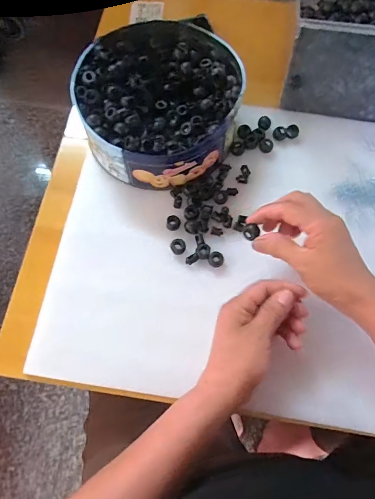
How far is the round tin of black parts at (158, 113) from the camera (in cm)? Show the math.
Opposite edges: (69, 86), (246, 86)
Actual size ≈ 21.0 cm
Apparent size = 246 - 69 = 177 px
Focal length ≈ 370 px
Depth = focal length · actual size / apparent size = 370 · 21.0 / 177 = 43.9 cm
